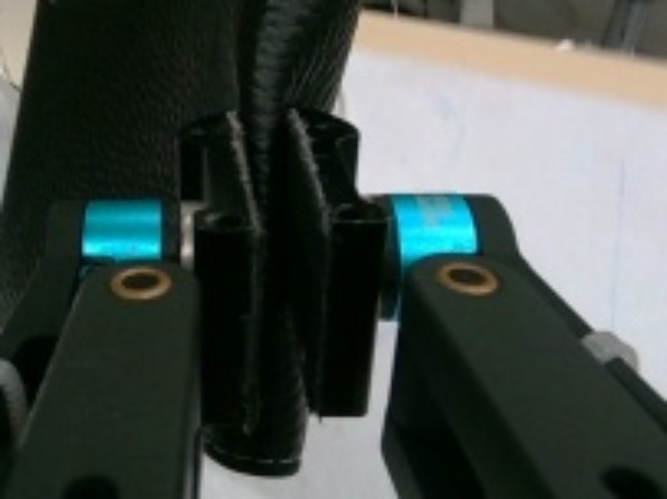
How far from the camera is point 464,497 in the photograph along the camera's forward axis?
0.254ft

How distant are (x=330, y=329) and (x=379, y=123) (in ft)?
0.933

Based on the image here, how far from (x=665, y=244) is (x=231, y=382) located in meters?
0.268

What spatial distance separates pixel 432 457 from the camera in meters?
0.082

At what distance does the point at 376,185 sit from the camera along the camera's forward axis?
33.3 centimetres

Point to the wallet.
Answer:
(165, 64)

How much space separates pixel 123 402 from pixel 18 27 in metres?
0.260

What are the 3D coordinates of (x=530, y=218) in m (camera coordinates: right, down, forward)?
(0.082, -0.014, 0.324)

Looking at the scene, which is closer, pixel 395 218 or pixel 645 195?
pixel 395 218

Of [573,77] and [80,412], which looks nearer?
[80,412]

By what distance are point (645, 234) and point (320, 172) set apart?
25.8 cm

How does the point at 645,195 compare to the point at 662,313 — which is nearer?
the point at 662,313

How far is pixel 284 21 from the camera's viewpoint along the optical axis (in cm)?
11.6

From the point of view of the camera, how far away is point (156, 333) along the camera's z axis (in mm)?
67

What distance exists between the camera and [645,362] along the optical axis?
0.275 m

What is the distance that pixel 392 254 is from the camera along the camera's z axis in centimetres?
9.2

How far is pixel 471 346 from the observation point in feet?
0.229

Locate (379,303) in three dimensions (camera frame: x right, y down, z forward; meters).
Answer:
(0.005, 0.007, 0.092)
